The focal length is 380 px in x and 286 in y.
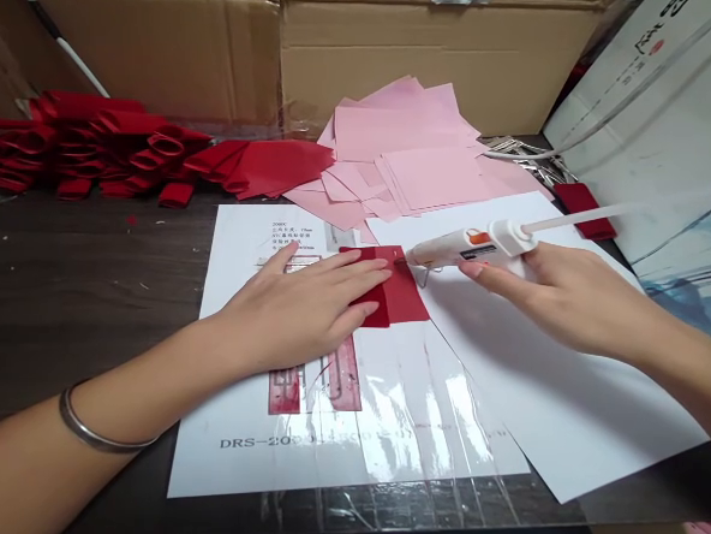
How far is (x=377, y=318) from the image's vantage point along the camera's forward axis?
306 mm

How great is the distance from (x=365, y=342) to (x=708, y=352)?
0.190 metres

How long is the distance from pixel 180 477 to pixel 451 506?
15.6 centimetres

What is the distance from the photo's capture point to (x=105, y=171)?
13.66 inches

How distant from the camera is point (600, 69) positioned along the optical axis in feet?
1.448

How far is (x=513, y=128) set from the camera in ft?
1.687

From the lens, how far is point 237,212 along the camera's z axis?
0.367m

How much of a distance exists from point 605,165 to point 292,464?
1.530 feet

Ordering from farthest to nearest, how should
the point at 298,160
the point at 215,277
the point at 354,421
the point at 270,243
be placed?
the point at 298,160 > the point at 270,243 > the point at 215,277 > the point at 354,421

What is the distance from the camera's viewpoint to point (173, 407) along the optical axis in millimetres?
208

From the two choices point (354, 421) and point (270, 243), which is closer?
point (354, 421)

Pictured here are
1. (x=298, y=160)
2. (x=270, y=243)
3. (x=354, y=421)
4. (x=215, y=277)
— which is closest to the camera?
(x=354, y=421)

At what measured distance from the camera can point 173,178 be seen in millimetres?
354

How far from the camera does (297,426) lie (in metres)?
0.248

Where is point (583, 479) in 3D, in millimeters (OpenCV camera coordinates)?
(136, 169, 254)

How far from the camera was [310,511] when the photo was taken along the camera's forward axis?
0.222 meters

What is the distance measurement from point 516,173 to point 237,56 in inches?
13.09

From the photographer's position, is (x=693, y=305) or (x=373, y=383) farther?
(x=693, y=305)

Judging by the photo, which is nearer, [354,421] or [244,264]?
[354,421]

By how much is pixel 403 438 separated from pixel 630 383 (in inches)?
6.96

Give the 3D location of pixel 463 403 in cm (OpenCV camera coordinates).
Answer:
(7.1, 12.1, 27.4)

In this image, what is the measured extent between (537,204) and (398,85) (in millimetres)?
231

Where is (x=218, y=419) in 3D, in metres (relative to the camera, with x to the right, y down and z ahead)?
(-0.087, 0.127, 0.244)
